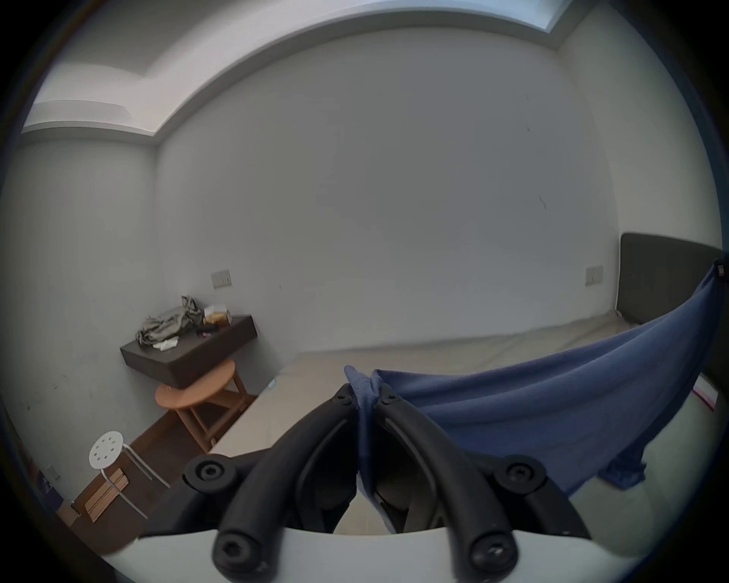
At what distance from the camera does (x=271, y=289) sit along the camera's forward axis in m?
1.100

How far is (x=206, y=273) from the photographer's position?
116.7 cm

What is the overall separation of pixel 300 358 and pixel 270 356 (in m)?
0.288

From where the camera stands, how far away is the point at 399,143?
0.812m

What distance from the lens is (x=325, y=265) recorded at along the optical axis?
1015mm

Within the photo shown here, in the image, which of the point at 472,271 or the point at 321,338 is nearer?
the point at 472,271

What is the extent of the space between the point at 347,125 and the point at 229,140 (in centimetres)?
75.5

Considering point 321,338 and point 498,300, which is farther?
point 321,338

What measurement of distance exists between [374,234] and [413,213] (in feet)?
0.652

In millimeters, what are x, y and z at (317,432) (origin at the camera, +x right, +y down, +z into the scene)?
(-18, 52, 68)

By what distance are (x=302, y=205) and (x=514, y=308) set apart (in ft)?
3.779

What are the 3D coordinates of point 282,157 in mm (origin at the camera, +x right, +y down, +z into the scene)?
(-419, -689, 910)

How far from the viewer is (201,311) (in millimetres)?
1233

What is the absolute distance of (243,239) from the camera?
1.060m

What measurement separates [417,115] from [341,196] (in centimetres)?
54.0

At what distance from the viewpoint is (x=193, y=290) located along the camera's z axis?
4.018 feet

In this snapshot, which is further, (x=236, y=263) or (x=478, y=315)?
(x=236, y=263)

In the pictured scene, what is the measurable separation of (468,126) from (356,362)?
1230 mm

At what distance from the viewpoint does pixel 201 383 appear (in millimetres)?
702

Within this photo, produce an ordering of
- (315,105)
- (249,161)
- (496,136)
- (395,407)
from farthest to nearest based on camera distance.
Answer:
(249,161)
(315,105)
(496,136)
(395,407)

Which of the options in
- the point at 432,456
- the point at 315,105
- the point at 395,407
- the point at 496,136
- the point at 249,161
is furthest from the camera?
the point at 249,161

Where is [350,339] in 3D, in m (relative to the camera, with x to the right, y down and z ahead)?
(-0.076, 0.241, 1.090)

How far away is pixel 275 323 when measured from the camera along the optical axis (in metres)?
1.153
